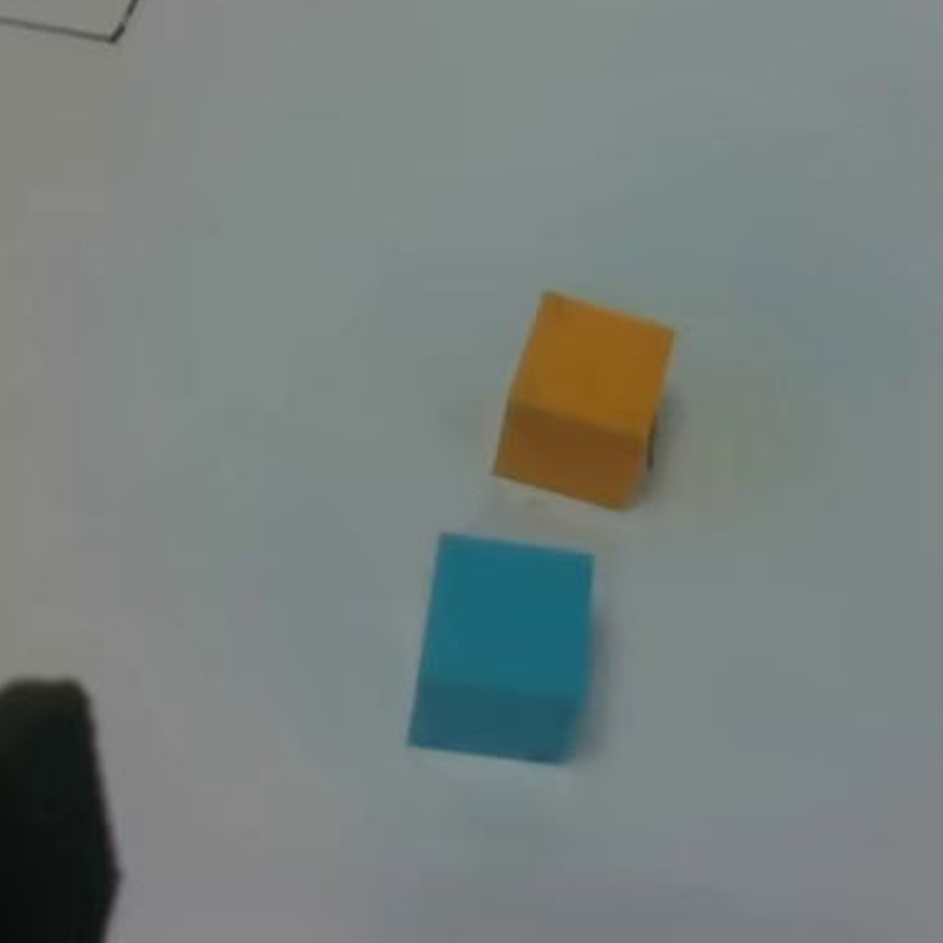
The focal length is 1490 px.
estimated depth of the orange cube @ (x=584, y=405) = 40.5 cm
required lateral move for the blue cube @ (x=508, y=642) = Left
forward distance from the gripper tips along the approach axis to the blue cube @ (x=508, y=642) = 20.5 cm
